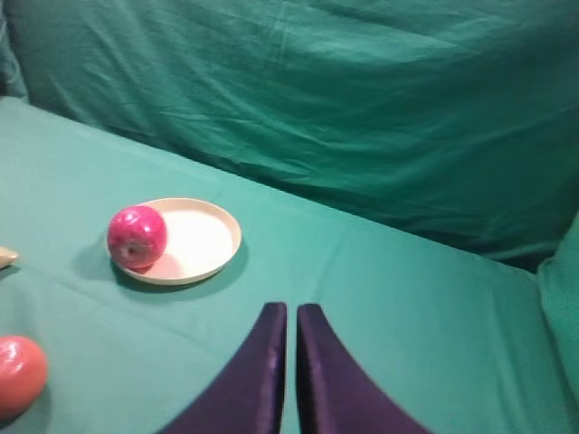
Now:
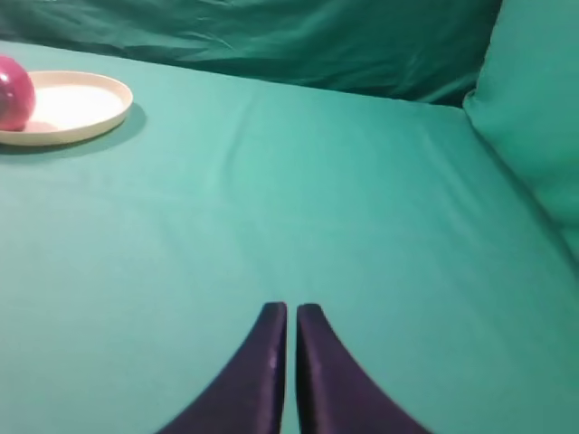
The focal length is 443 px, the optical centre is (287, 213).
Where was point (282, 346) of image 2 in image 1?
on the gripper
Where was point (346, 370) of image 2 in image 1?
on the gripper
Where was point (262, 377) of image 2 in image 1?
on the gripper
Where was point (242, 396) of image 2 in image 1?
on the gripper
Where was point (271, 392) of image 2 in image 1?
on the gripper
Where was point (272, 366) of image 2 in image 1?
on the gripper
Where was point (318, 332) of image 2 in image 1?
on the gripper
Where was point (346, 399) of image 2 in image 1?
on the gripper
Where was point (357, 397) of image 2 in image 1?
on the gripper
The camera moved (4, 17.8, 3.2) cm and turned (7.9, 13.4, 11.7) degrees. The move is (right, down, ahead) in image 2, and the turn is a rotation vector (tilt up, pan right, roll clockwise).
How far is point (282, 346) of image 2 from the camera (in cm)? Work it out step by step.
Same point in image 1: it moves with the camera, so can't triangulate
Depth by eye ≈ 9.8 cm
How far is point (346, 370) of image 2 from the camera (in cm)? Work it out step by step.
Same point in image 1: it moves with the camera, so can't triangulate
Depth by eye ≈ 8.5 cm
